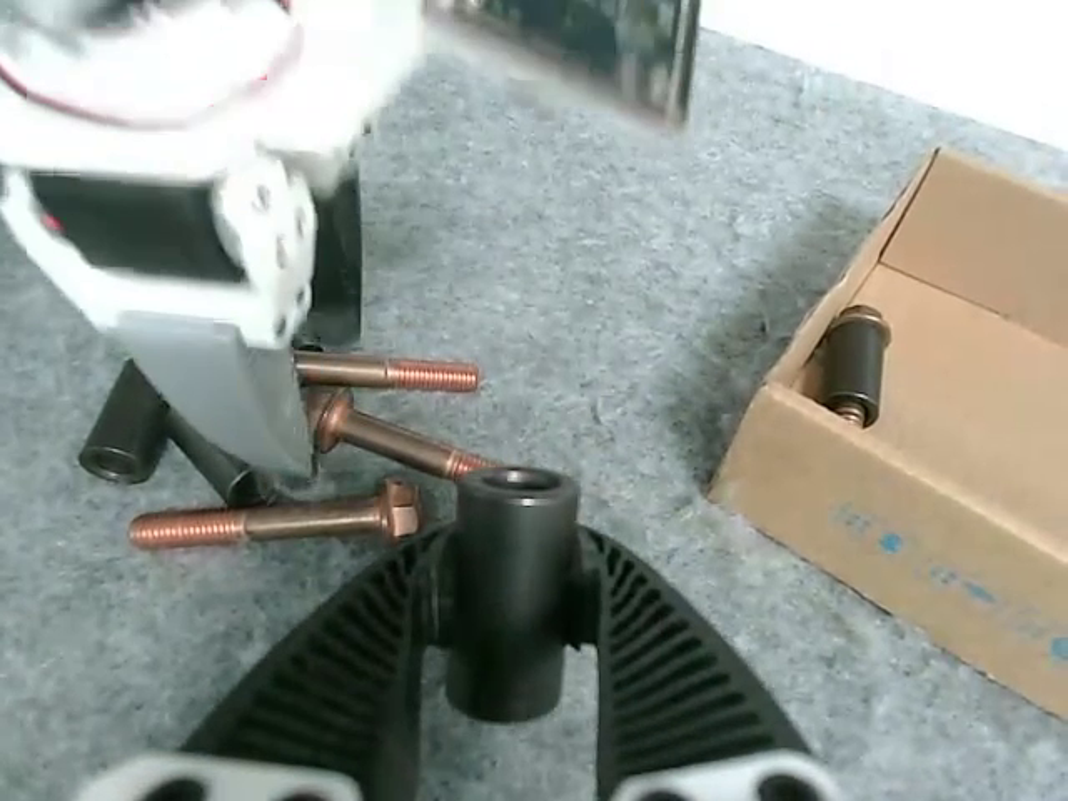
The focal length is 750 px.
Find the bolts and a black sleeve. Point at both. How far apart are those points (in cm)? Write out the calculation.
Bolts: at (276, 523), depth ≈ 19.3 cm
Black sleeve: at (509, 619), depth ≈ 11.7 cm
Gap across the image ≈ 6.5 cm
Depth gap = 19.3 - 11.7 = 7.6 cm
Distance = sqrt(gap across the image^2 + depth gap^2) = sqrt(6.5^2 + 7.6^2) = 10.0 cm
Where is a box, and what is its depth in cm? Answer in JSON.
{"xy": [935, 503], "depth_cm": 16.9}
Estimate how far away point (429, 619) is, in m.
0.11
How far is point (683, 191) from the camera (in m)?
0.32
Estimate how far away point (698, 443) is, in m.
0.23
